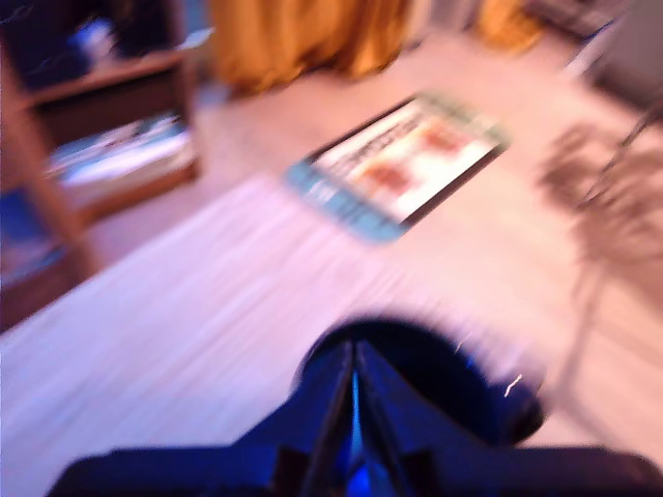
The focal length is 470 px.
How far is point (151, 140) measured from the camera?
122.9 centimetres

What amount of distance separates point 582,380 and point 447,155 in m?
0.857

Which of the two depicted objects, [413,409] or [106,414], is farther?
[106,414]

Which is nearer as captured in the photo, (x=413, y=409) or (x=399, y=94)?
(x=413, y=409)

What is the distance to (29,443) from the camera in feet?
0.798

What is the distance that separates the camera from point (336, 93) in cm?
182.4

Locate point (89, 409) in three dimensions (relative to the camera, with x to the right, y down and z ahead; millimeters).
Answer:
(-135, 87, 258)

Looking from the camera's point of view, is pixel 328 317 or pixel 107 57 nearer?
pixel 328 317

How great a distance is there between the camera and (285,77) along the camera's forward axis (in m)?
1.762

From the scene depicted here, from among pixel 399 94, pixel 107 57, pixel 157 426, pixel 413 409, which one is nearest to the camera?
pixel 413 409

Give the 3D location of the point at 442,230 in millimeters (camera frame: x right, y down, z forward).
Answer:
(324, -66, 1404)

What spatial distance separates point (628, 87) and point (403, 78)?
1.026m

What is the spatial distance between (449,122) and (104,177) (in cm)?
122.8

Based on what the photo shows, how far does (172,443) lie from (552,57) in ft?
8.429

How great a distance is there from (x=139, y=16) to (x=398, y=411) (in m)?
1.175

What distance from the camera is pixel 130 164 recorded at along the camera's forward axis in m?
1.183

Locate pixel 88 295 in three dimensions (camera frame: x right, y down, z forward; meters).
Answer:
(-0.160, 0.028, 0.305)

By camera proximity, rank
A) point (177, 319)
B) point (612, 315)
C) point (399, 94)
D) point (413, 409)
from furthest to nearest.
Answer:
point (399, 94) > point (612, 315) > point (177, 319) > point (413, 409)

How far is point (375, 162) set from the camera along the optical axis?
1.574m

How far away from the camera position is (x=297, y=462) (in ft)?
0.197

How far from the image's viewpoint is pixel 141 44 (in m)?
1.074

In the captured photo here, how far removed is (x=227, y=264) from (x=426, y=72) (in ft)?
6.329

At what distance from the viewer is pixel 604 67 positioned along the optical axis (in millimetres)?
2127
